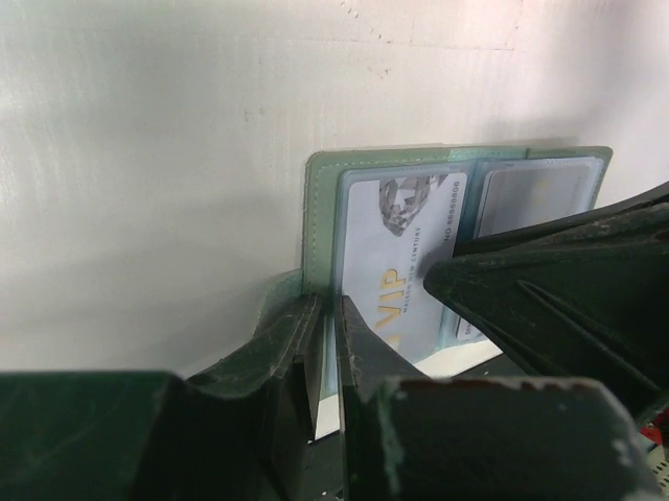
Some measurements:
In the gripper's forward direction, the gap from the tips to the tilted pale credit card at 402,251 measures 19 millimetres.
